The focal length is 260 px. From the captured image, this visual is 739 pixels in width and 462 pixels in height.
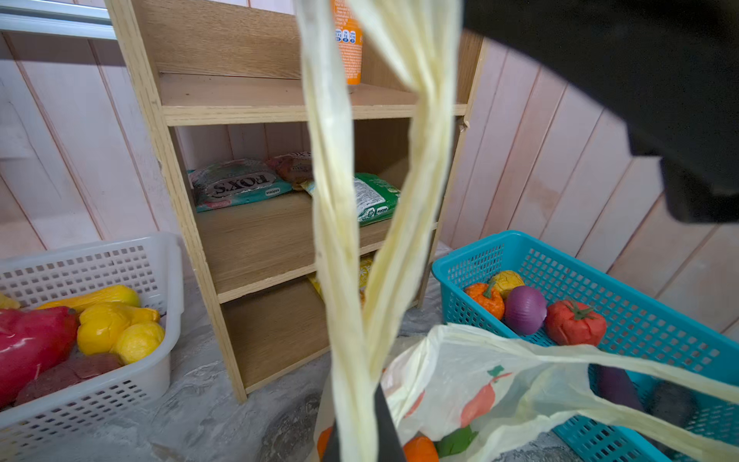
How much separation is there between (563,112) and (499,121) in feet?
0.389

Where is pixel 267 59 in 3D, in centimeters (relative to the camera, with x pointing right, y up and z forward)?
(-14.3, 25.3, 39.0)

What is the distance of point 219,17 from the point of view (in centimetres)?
34.1

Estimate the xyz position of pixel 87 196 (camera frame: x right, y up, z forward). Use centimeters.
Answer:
(-42.7, 6.2, 40.1)

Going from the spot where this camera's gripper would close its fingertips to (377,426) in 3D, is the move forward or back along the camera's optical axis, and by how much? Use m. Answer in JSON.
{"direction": "back", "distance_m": 0.026}

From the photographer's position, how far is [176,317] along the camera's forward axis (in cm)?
30.2

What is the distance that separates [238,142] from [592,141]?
2.067ft

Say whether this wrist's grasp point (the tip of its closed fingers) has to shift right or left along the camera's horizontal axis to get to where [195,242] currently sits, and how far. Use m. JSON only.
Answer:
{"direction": "left", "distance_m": 0.132}

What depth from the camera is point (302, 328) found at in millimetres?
402

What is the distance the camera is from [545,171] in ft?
1.682

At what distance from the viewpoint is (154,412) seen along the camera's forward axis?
0.316 metres

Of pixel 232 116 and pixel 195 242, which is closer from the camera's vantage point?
pixel 232 116

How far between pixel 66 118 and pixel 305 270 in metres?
0.400

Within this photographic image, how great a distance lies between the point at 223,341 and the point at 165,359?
0.288 ft

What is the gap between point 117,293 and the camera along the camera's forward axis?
15.58 inches

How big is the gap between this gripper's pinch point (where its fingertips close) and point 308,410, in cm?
28.9

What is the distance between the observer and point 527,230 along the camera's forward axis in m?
0.566

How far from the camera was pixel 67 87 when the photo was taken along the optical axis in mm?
346

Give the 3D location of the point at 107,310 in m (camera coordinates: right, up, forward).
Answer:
(-0.341, -0.090, 0.346)

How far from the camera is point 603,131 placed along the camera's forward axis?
1.410ft

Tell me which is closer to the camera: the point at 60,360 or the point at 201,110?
the point at 201,110

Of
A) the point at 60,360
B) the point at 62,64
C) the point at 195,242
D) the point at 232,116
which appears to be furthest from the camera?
the point at 62,64

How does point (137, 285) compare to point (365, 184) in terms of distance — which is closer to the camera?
point (365, 184)

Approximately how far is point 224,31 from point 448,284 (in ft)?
1.488

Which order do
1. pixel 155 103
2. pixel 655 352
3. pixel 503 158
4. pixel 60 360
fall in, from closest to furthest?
1. pixel 155 103
2. pixel 60 360
3. pixel 655 352
4. pixel 503 158

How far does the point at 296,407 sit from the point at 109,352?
23.5 centimetres

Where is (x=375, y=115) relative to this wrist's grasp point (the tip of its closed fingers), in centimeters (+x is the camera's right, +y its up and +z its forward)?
(1.4, 16.0, 15.2)
